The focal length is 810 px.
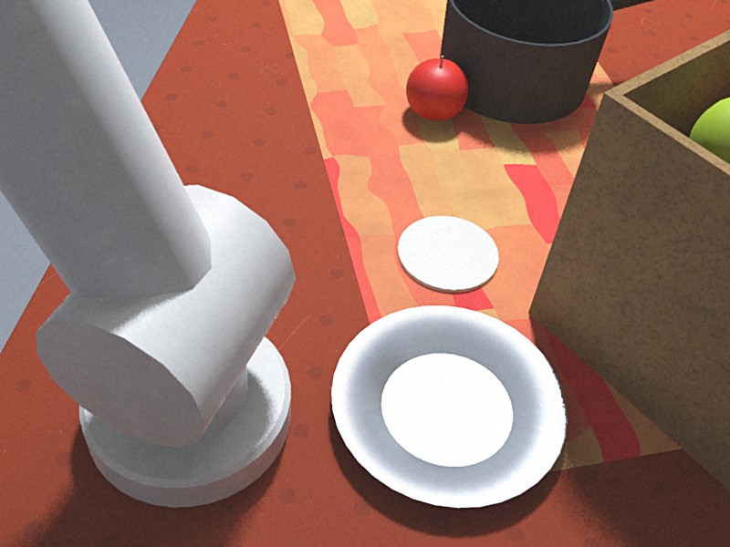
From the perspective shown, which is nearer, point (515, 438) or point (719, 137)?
point (719, 137)

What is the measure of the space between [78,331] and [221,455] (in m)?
0.143

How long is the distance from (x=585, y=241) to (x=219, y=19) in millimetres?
556

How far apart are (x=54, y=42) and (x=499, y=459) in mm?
393

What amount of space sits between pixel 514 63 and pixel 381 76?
159 mm

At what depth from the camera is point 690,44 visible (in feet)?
3.207

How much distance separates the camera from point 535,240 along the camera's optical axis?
73.4cm

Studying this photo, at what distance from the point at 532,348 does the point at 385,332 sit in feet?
0.375

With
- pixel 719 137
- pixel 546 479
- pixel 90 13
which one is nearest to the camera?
pixel 90 13

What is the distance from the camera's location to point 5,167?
0.387m

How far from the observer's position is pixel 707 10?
3.395 ft

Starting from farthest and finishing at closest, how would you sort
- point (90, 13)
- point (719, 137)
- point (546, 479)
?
point (546, 479)
point (719, 137)
point (90, 13)

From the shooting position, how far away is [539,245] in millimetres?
729

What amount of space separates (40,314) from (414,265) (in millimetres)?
306

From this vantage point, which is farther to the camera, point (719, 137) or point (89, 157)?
point (719, 137)

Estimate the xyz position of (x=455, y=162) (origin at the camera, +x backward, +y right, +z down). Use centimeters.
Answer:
(-79.9, 8.9, -10.9)

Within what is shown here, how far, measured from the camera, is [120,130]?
0.398 m

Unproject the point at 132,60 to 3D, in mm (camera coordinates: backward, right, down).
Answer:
(-2213, -633, -581)

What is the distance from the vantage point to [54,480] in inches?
21.56

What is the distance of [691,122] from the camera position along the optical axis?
24.31 inches

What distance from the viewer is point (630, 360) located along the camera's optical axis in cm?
60.1

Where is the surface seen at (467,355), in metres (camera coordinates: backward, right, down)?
(-0.635, 0.080, 0.064)

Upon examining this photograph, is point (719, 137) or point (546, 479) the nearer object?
point (719, 137)
